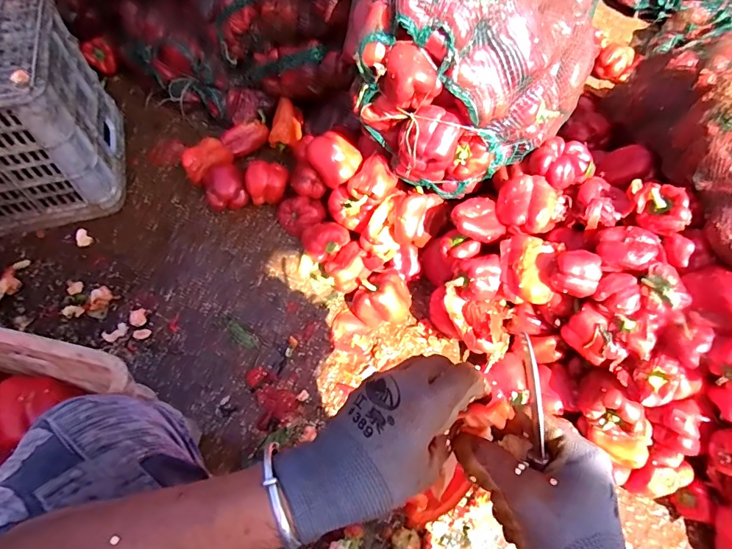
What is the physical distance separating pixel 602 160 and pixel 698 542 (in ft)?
2.133

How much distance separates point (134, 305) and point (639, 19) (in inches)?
66.48

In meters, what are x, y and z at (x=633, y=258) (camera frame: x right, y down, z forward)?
(0.386, -0.023, 0.624)

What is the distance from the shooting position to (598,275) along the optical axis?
0.616m

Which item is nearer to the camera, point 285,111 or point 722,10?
point 285,111

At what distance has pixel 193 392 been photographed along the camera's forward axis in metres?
0.770

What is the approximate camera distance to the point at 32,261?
91.1cm

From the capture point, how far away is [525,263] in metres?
0.676

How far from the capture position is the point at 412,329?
2.692 feet

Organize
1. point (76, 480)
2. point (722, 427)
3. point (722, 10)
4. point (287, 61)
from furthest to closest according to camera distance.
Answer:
point (722, 10) > point (287, 61) > point (722, 427) > point (76, 480)

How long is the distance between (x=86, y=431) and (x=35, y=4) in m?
0.949

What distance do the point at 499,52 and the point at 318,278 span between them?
502mm

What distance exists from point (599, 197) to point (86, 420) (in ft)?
2.306

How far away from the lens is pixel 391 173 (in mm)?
820

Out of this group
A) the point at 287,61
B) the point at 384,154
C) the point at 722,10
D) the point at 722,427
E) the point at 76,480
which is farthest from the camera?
the point at 722,10

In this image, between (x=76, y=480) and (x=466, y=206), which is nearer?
(x=76, y=480)

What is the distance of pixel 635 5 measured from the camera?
1406mm

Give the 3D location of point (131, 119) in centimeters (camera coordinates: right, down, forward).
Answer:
(-59.1, -39.1, 113.7)

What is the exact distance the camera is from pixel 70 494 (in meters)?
0.285

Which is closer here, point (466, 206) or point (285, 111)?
point (466, 206)

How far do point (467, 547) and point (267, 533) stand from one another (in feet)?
1.663

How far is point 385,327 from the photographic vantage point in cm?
82.2

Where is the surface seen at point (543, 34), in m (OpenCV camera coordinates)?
(0.256, -0.345, 0.630)
